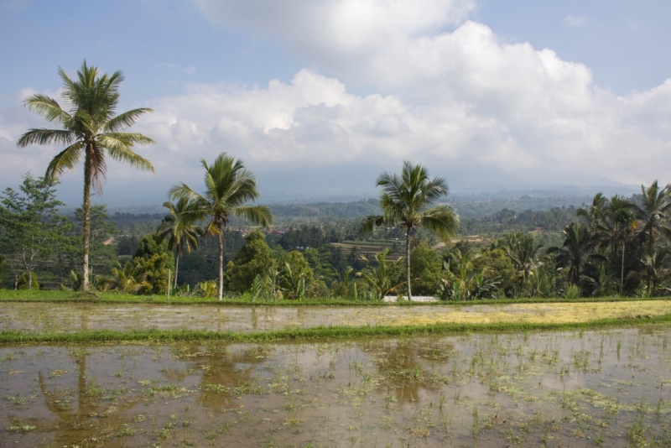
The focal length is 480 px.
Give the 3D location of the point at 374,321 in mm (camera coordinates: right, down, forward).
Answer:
(1036, 2596, 12695)

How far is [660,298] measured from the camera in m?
19.2

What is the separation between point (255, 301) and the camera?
15422 millimetres

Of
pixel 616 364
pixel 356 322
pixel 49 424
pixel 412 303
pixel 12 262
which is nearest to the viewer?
pixel 49 424

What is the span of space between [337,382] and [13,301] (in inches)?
466

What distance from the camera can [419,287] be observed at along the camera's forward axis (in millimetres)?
33281

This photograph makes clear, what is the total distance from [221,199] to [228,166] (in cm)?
113

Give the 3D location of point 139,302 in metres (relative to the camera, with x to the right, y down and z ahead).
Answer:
(-6.19, 2.48, 15.11)

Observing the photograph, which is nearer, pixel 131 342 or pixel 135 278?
pixel 131 342

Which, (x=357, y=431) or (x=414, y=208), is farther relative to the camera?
(x=414, y=208)

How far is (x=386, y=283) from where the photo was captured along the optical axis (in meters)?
19.7

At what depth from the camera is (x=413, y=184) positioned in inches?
677

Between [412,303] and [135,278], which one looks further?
[135,278]

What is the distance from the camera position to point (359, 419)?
6031mm

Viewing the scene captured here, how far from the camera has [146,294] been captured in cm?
2792

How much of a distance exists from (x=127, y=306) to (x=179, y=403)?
29.6 feet

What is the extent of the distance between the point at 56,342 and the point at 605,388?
10.0m

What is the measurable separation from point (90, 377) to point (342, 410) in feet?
13.0

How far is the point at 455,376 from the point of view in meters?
8.01

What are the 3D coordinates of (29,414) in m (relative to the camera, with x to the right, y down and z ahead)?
(-3.71, 2.32, 5.80)

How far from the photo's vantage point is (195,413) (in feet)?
19.8

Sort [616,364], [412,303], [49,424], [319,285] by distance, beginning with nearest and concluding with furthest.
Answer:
[49,424] → [616,364] → [412,303] → [319,285]

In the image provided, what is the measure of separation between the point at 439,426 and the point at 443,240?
12138mm
